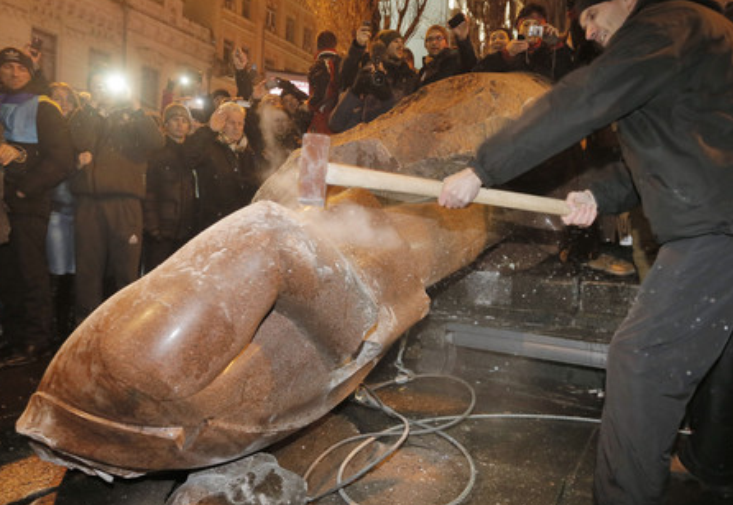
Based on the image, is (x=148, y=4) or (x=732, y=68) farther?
(x=148, y=4)

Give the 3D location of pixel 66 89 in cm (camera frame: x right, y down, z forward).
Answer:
(-302, -163, 598)

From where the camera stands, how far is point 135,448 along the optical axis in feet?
6.78

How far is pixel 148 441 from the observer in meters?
2.05

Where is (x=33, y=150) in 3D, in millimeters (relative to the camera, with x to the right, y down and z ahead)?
(-2670, -815, 4752)

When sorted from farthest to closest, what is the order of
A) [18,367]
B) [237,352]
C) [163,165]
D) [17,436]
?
[163,165] > [18,367] > [17,436] > [237,352]

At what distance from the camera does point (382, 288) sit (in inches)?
98.0

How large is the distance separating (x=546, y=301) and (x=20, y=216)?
4.12 metres

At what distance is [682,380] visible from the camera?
2.07 metres

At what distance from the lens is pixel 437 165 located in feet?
11.8

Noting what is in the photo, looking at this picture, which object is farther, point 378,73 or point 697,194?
point 378,73

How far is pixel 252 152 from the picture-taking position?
6.31 meters

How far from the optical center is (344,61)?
655 cm

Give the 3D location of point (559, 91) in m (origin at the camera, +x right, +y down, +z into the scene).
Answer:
(0.70, -0.59, 2.13)

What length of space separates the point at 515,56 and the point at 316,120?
226 centimetres

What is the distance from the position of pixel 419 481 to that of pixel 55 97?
17.3 ft

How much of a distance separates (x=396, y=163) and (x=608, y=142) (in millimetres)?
1844

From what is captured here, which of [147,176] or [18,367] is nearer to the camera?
[18,367]

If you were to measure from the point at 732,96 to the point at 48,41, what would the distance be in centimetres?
2305

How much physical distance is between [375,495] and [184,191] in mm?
3948

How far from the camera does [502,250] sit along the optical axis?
459 cm

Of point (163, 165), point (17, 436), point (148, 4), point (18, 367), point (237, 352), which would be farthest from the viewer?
point (148, 4)

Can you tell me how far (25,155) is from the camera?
4609 millimetres
